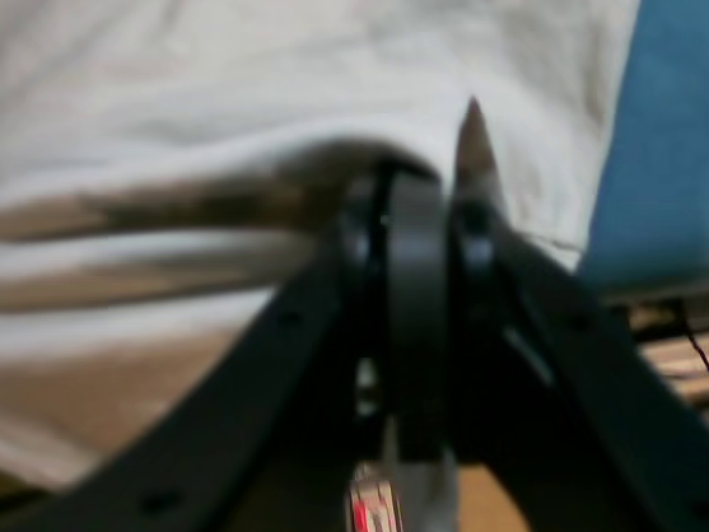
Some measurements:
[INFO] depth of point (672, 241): 188 mm
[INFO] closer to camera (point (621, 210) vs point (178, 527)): Point (178, 527)
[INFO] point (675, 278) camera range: 189 mm
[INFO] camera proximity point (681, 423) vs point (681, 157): Point (681, 423)
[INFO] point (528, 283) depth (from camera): 87 mm
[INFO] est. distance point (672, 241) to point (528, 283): 122 mm
